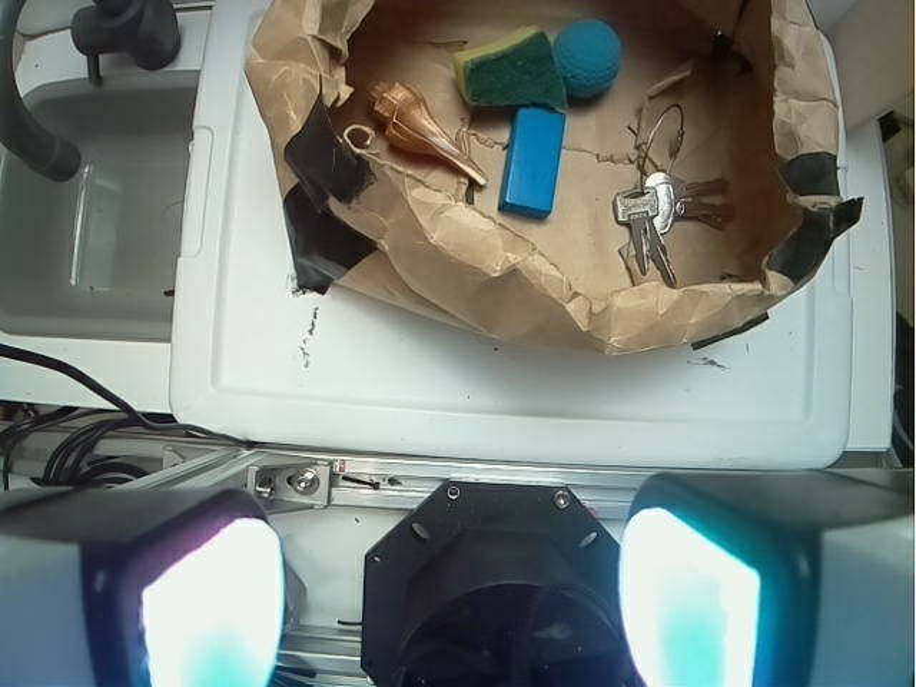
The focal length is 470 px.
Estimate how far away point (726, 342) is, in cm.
27.5
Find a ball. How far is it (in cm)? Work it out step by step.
Pixel: (587, 57)
Opposite edges: (557, 66), (621, 50)
Apparent size = √((621 - 557)² + (66 - 50)²) = 66 px
Physical size ≈ 3.8 cm
Distance from the camera = focal length × physical size / apparent size = 470 × 3.8 / 66 = 27.1 cm
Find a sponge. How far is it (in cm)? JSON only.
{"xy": [513, 66], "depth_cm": 25.2}
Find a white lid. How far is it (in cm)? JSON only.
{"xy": [501, 387], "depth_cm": 27.5}
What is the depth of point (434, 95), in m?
0.283
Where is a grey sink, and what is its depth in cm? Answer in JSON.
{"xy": [86, 229], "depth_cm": 29.1}
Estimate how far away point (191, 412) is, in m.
0.275
